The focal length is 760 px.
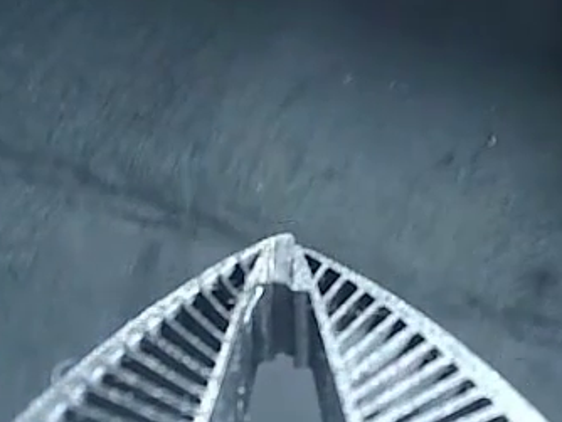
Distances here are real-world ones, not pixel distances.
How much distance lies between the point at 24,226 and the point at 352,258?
95mm

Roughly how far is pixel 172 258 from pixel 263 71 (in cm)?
7.7

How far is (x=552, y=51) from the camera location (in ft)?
0.969

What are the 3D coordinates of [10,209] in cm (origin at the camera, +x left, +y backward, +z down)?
(7.7, -22.9, -0.1)

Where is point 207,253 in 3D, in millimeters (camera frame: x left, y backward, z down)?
(21, -229, 12)

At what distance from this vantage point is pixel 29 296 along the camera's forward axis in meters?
0.217

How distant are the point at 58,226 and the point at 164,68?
0.066 metres

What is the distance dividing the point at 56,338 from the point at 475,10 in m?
0.199

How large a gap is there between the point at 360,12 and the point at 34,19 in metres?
0.117

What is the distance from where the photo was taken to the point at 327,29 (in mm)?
280

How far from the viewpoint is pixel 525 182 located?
259 millimetres

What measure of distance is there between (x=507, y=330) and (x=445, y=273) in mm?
25

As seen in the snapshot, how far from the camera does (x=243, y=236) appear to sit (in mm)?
233

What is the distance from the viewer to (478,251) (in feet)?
0.794

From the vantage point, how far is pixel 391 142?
0.849 feet

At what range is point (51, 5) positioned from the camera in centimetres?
26.6

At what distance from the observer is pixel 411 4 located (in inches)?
11.58

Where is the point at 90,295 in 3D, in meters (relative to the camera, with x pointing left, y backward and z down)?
(0.052, -0.219, 0.023)
